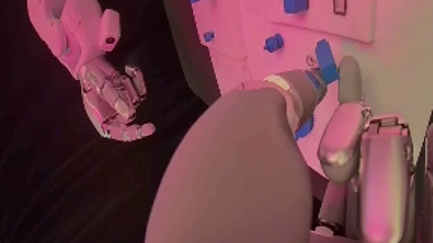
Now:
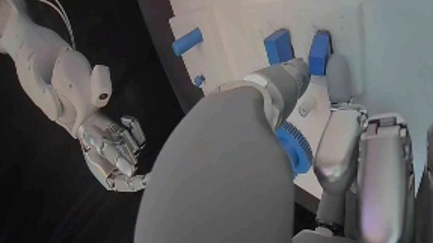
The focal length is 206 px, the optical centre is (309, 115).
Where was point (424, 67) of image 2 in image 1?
[432, 16]
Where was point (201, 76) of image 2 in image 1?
[210, 32]
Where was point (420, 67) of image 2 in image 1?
[427, 15]
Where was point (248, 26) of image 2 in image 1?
out of view
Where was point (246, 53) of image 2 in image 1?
[260, 6]
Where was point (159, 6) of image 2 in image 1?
out of view
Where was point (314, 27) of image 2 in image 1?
out of view
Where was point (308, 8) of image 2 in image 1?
out of view
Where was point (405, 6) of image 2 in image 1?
out of view
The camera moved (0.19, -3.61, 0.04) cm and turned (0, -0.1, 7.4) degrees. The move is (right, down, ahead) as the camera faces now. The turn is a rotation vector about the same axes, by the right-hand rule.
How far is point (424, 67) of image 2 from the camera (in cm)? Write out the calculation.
Match in image 1: (432, 16)
Lens distortion: too large to triangulate
Estimated depth ≈ 10.8 cm
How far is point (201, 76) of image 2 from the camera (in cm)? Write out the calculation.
Match in image 1: (210, 32)
Lens distortion: too large to triangulate
Estimated depth ≈ 28.7 cm
